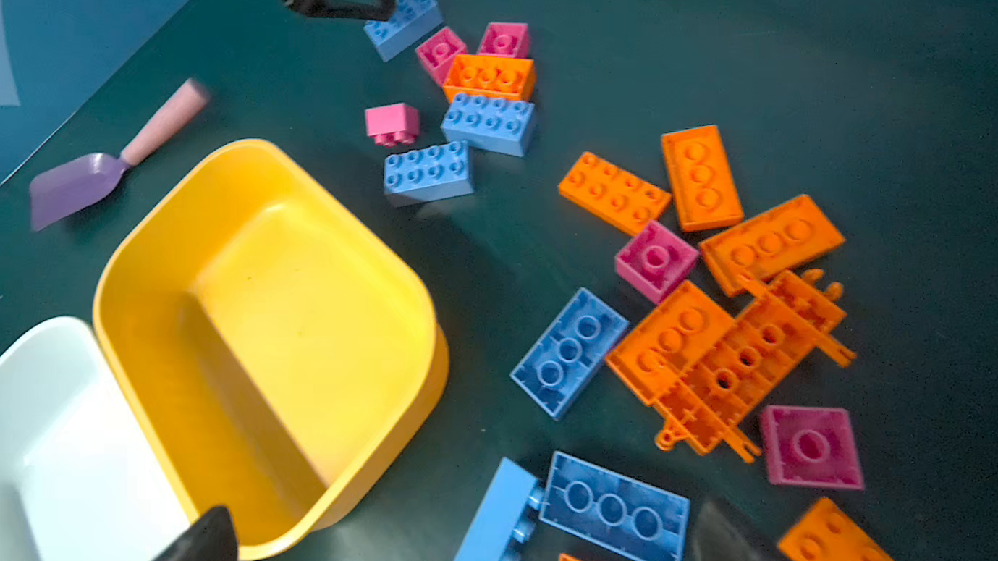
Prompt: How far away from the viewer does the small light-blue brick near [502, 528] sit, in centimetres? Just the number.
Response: 23.7

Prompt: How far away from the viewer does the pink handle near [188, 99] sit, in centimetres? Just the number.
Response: 47.4

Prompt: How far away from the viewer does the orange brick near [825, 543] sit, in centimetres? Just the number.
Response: 21.7

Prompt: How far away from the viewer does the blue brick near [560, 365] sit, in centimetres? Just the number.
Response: 27.6

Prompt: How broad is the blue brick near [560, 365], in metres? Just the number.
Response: 0.034

